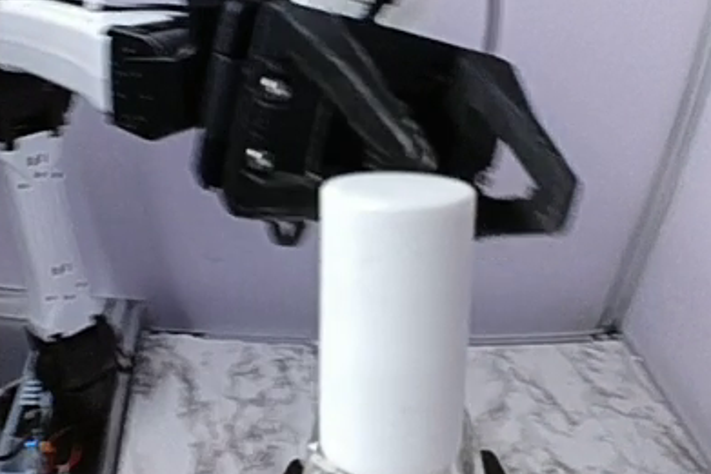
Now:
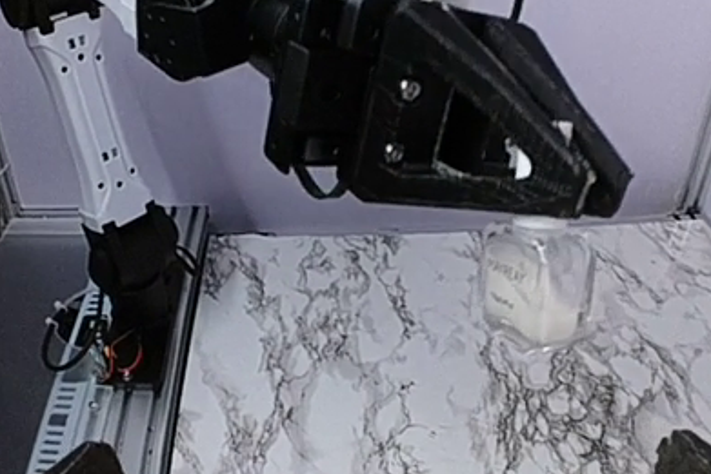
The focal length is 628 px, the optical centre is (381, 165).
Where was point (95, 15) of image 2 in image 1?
[58, 131]
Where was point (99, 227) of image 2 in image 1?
[45, 337]
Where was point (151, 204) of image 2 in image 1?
[96, 316]
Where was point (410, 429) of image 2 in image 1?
out of view
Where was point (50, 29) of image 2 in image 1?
[9, 147]
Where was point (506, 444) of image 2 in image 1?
out of view
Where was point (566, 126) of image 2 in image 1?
moved
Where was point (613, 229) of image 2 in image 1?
[532, 349]
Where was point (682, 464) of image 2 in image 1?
on the gripper
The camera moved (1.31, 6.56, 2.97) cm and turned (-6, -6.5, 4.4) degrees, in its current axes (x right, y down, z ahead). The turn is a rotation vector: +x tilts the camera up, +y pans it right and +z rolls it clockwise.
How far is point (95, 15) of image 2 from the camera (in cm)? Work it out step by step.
Same point in image 1: (58, 131)
Lens distortion: too large to triangulate
Depth ≈ 49.2 cm
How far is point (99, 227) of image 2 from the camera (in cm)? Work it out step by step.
Same point in image 1: (45, 337)
Lens distortion: too large to triangulate
Depth ≈ 53.4 cm
